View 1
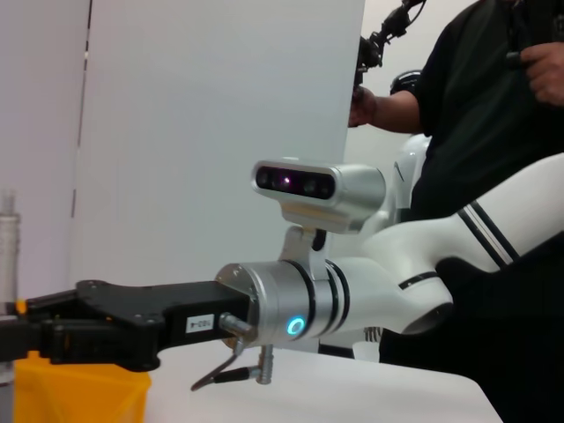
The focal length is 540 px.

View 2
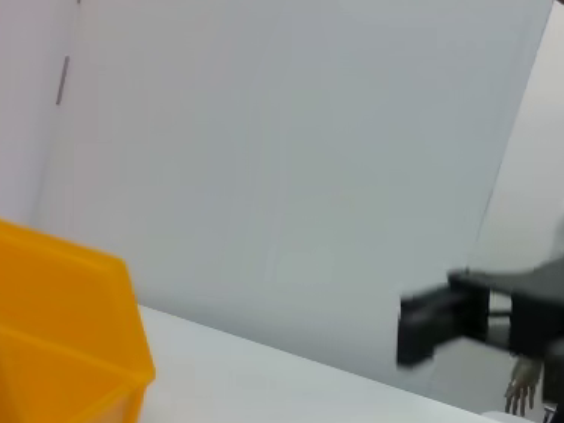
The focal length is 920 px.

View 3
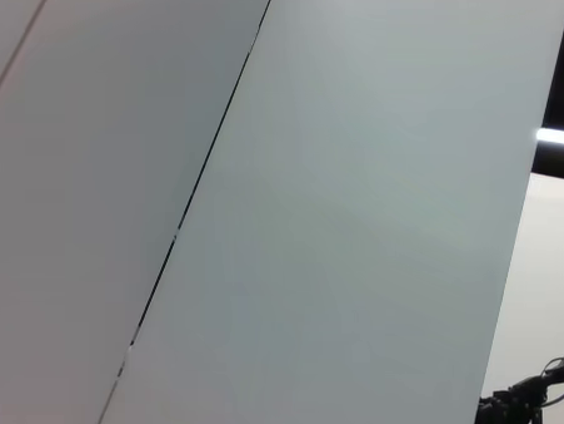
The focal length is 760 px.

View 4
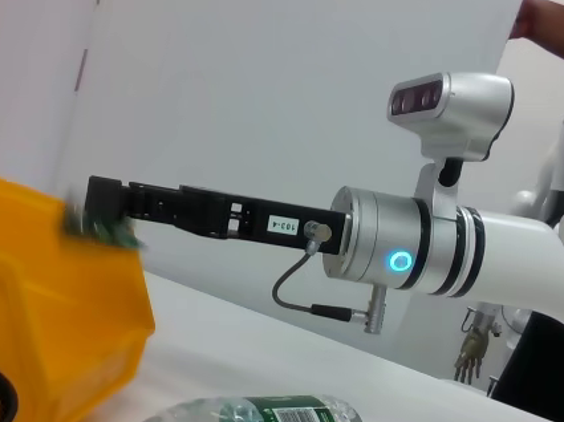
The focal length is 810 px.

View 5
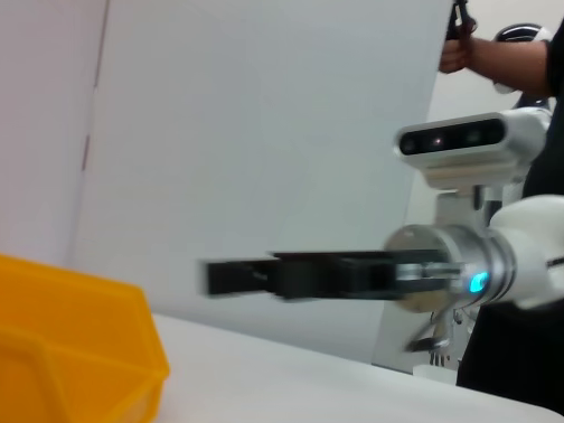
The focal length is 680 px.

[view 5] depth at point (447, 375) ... 2.286 meters.
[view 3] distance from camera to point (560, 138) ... 4.118 meters.
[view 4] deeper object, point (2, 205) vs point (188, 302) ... Point (188, 302).
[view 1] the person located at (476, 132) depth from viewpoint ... 0.936 meters.
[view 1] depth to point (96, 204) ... 0.832 meters.
